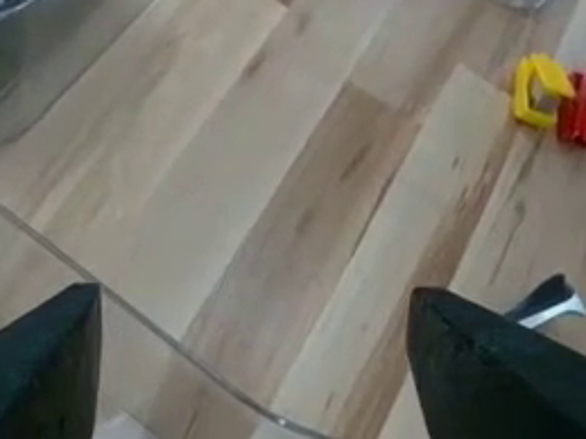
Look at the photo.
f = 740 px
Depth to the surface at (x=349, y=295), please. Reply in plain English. Maybe 33.0 cm.
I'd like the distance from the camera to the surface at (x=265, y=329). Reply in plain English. Close to 31.1 cm.
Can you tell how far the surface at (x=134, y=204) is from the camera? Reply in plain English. That's 31.3 cm.
